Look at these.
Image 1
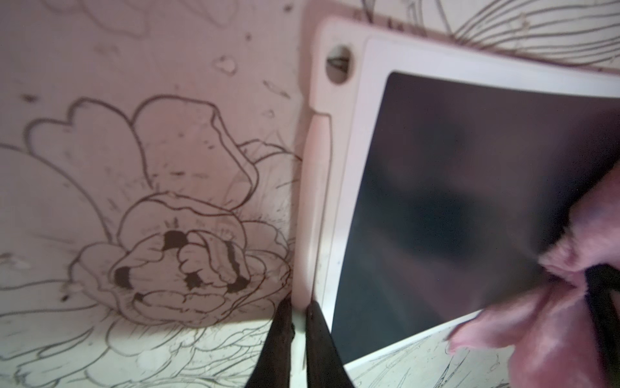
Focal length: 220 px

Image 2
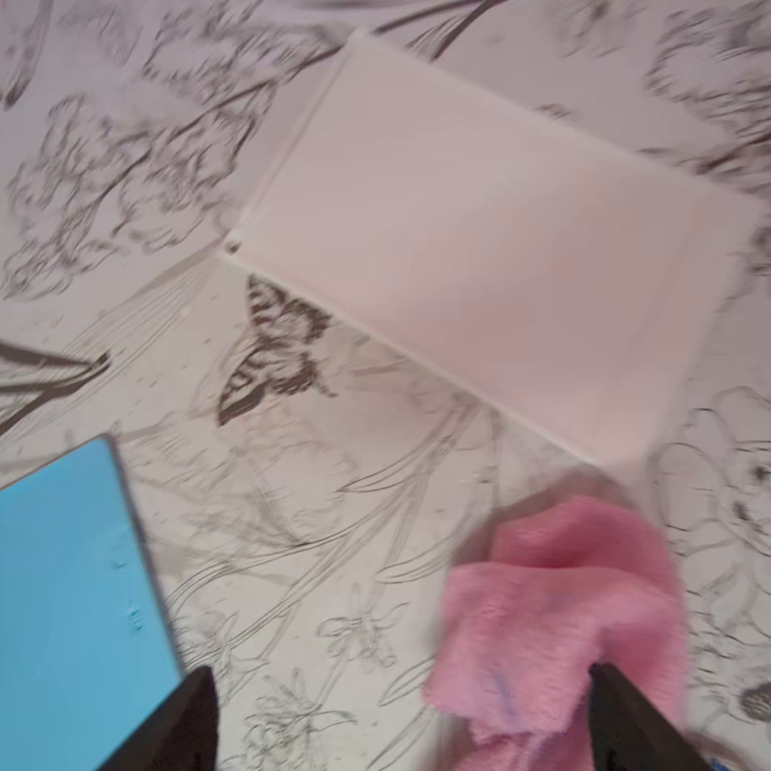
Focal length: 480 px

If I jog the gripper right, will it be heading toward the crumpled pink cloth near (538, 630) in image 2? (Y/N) Y
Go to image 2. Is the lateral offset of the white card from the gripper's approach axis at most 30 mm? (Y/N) N
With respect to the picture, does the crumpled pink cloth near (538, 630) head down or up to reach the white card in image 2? up
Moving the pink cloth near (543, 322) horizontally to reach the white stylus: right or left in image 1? left
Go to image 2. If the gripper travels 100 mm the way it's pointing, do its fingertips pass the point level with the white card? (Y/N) N
